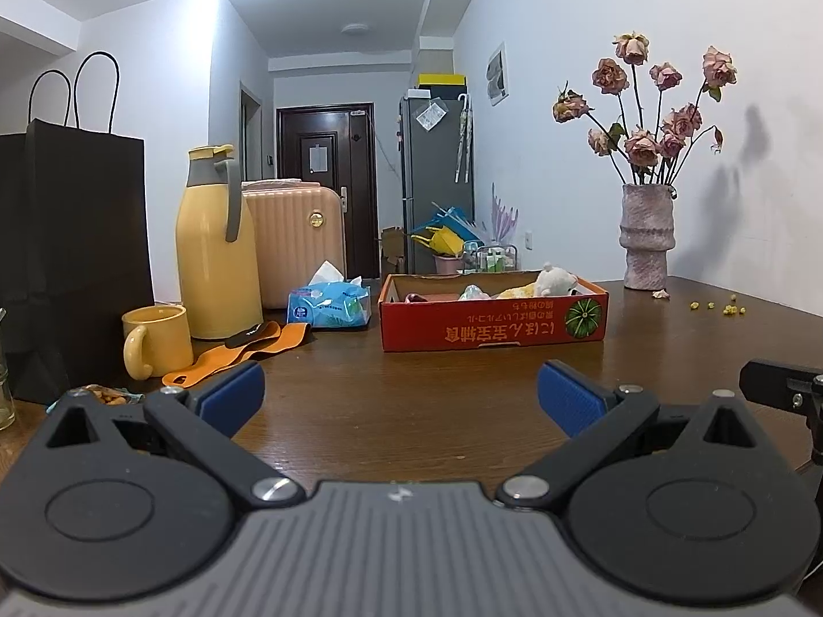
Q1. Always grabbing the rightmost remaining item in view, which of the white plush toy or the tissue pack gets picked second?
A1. the tissue pack

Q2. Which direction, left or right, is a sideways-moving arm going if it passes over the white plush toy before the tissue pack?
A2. left

